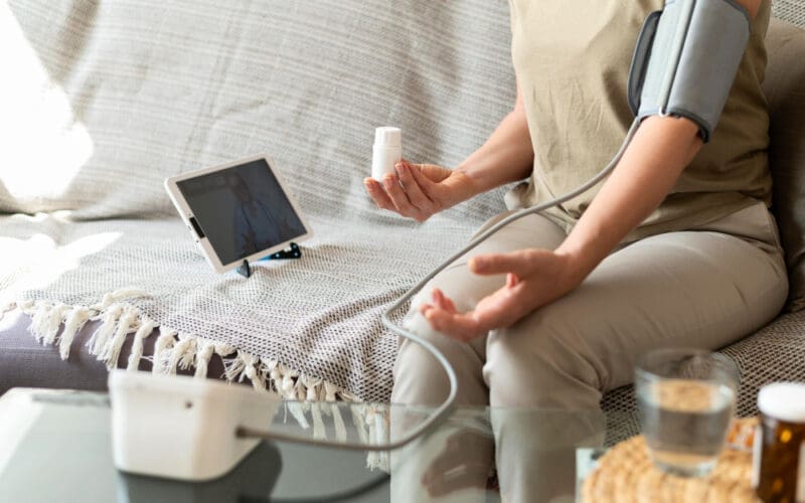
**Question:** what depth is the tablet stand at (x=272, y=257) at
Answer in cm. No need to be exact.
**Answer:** Around 225 centimetres.

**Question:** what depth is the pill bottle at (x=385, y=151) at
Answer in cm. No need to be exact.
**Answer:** Around 195 centimetres.

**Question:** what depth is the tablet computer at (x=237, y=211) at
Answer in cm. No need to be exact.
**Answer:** Around 222 centimetres.

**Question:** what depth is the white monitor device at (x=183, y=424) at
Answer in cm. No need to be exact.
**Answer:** Around 153 centimetres.

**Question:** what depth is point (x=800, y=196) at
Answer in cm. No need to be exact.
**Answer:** Around 201 centimetres.

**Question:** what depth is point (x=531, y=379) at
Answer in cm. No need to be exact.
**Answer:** Around 169 centimetres.

